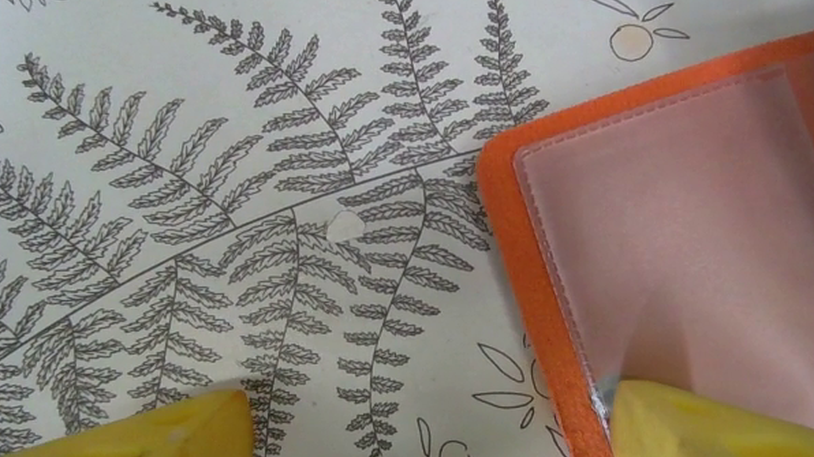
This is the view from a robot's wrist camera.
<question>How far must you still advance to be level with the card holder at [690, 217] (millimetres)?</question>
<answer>18mm</answer>
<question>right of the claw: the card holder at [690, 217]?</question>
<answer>yep</answer>
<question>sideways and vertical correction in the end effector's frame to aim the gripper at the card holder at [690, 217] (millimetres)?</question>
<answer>right by 47mm, then up by 30mm</answer>
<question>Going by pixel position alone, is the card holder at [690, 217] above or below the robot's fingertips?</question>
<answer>above</answer>
